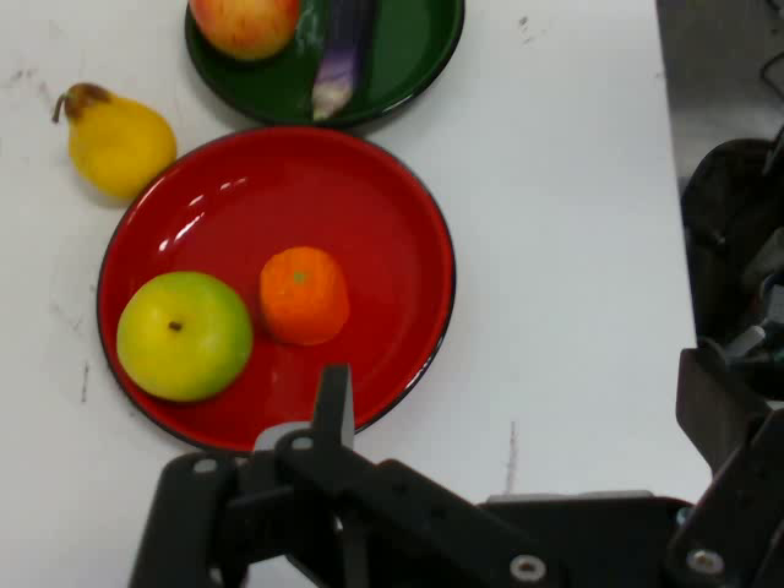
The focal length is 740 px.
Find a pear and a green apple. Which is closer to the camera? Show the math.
Pear: pixel (116, 140), depth ≈ 51.9 cm
Green apple: pixel (185, 337), depth ≈ 45.8 cm
Comparison: 45.8 < 51.9
Closer to the camera: green apple
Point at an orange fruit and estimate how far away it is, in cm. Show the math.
Location: (303, 297)
Edge pixels: (297, 246), (310, 346)
Apparent size = √((310 - 297)² + (346 - 246)²) = 101 px
Actual size ≈ 6.8 cm
Depth = focal length × actual size / apparent size = 740 × 6.8 / 101 = 49.8 cm
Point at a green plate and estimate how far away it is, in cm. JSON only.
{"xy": [417, 63], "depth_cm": 59.3}
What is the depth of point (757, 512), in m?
0.103
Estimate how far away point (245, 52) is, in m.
0.582
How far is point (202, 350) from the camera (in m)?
0.461
